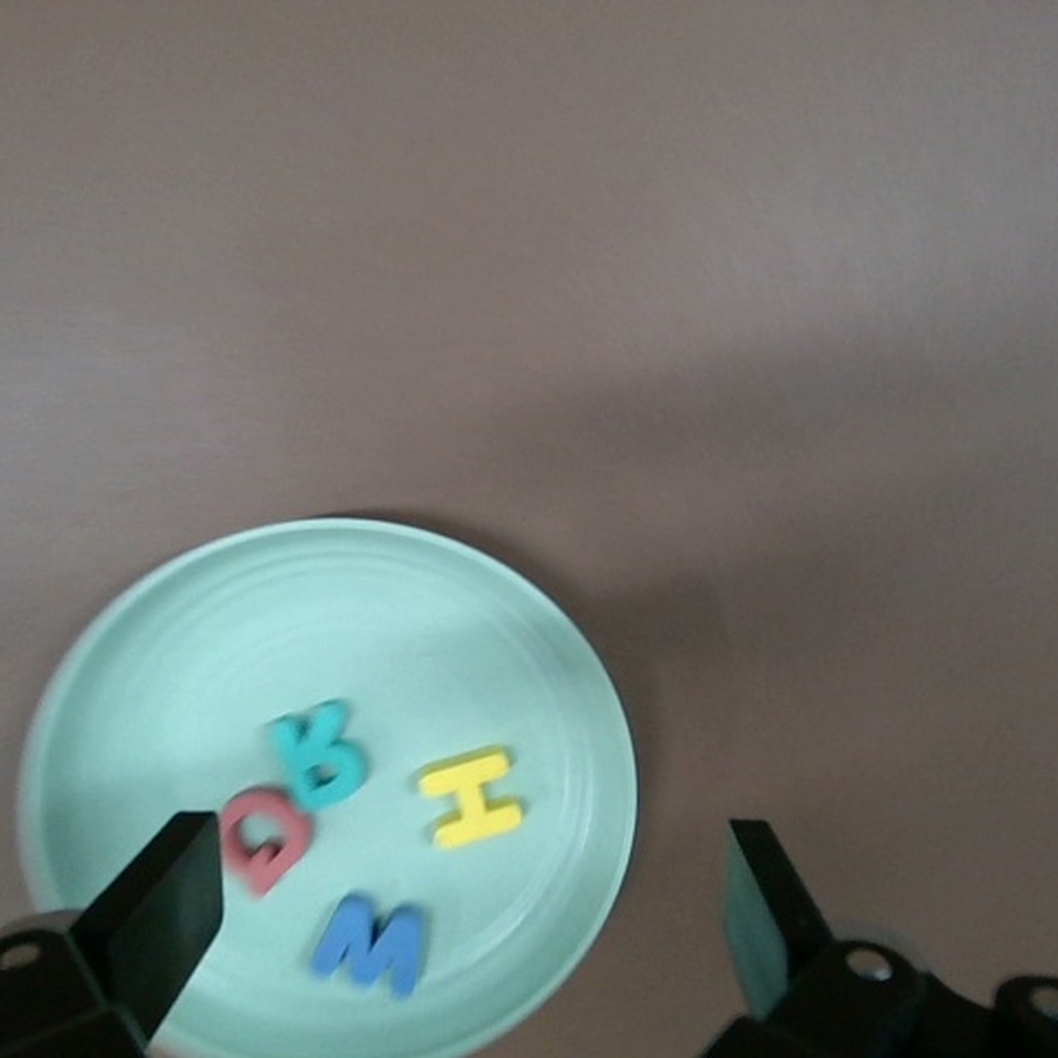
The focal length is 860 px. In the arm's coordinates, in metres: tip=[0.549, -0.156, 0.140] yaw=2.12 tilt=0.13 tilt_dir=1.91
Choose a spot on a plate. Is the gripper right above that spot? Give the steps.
Plate: pixel (386, 627)
Going straight down, the gripper lands at: (449, 669)
Offset right in the image ~ -0.021 m
Offset up in the image ~ 0.017 m
Image right, in the arm's axes = (cos(yaw), sin(yaw)) = (cos(2.12), sin(2.12)) = (-0.522, 0.853)
Image up, in the arm's axes = (-sin(yaw), cos(yaw)) = (-0.853, -0.522)
Move = offset right * image right + offset up * image up = -0.021 * (-0.522, 0.853) + 0.017 * (-0.853, -0.522) = (-0.004, -0.027) m
Target = tip + move = (0.549, -0.156) + (-0.004, -0.027) = (0.545, -0.183) m
Length of the move = sqrt((-0.004)**2 + (-0.027)**2) = 0.027 m
Lined up (within 0.02 m)? 0.027 >= 0.02, so no
